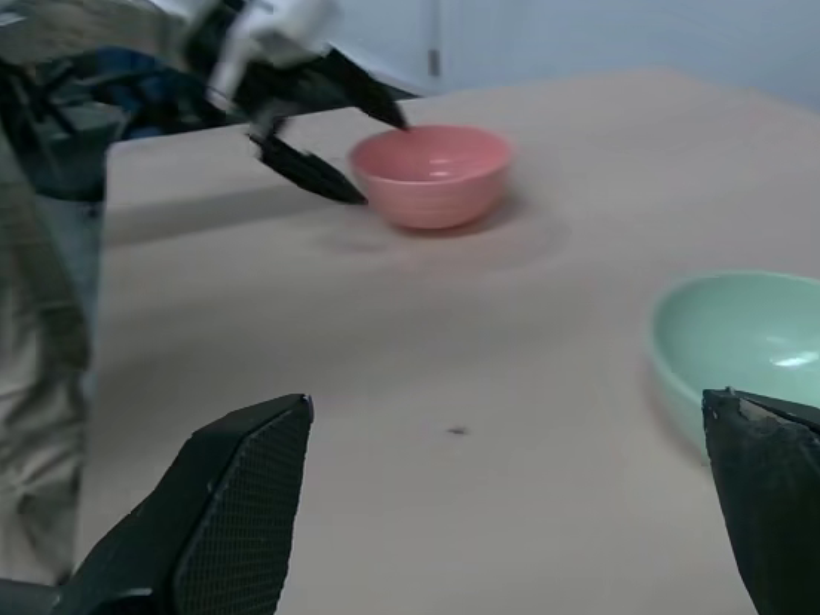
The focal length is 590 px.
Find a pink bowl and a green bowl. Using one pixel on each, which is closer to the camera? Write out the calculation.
Pink bowl: pixel (431, 165), depth ≈ 49.9 cm
Green bowl: pixel (805, 340), depth ≈ 31.7 cm
Depths: 31.7 < 49.9
Closer to the camera: green bowl
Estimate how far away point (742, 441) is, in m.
0.088
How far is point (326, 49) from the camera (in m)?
0.397
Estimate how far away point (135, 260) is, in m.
0.436
